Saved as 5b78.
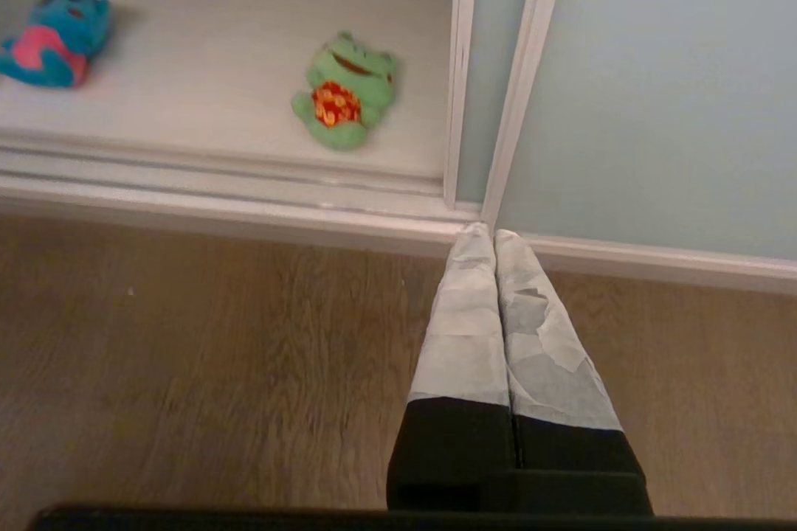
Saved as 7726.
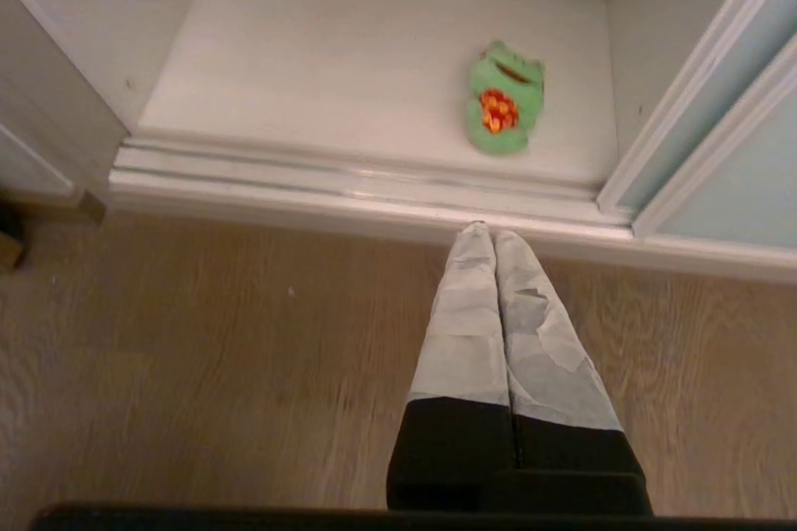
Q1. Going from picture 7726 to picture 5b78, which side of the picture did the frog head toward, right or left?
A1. left

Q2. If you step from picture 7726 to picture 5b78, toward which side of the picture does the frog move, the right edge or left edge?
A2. left edge

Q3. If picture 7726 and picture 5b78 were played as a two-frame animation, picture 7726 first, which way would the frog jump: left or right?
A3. left

